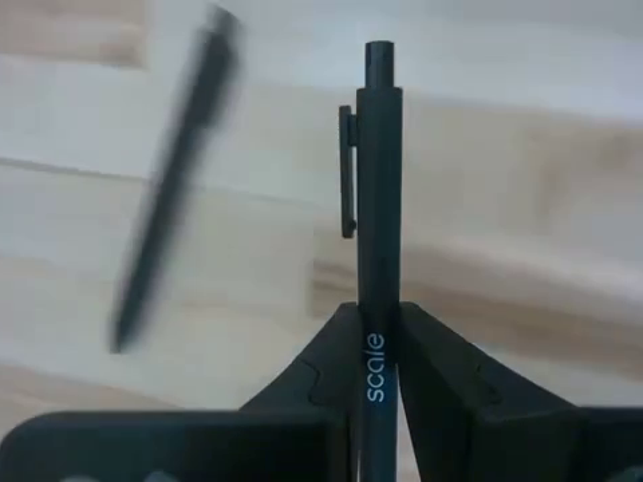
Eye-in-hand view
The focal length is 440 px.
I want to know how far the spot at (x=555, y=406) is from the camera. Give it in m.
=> The camera is 0.057 m from the spot at (x=555, y=406).
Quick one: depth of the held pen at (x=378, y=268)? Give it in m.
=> That's 0.094 m.
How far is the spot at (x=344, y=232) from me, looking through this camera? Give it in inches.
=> Maybe 3.9 in.
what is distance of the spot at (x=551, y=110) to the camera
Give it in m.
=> That's 0.143 m.
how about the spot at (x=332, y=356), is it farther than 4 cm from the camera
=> Yes
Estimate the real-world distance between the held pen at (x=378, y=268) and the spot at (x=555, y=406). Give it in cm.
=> roughly 4.5 cm
